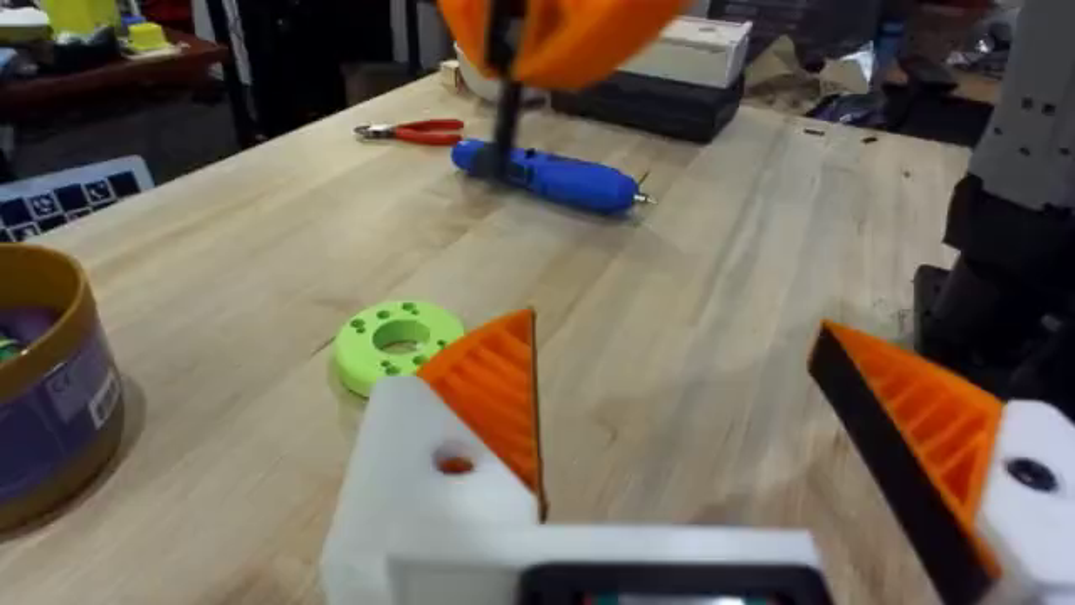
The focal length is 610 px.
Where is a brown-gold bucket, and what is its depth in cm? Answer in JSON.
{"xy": [42, 404], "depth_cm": 28.4}
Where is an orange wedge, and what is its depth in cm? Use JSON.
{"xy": [496, 395], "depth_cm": 16.0}
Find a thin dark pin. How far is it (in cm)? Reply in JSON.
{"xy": [506, 108], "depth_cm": 11.4}
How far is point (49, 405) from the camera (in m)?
0.288
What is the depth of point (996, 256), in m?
0.376
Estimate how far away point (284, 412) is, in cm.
38.0
